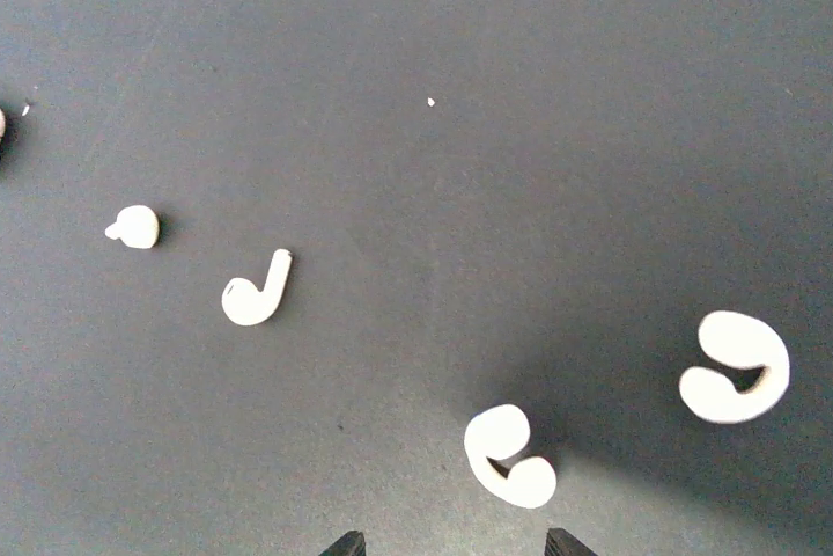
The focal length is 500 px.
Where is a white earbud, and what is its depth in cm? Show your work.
Location: (742, 344)
Edge pixels: (718, 423), (757, 319)
Apparent size = √((757 − 718)² + (423 − 319)²) = 111 px
Actual size ≈ 2.8 cm
Depth = focal length × actual size / apparent size = 500 × 2.8 / 111 = 12.6 cm
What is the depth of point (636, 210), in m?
0.147
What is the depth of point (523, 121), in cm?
16.5
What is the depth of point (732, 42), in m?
0.145
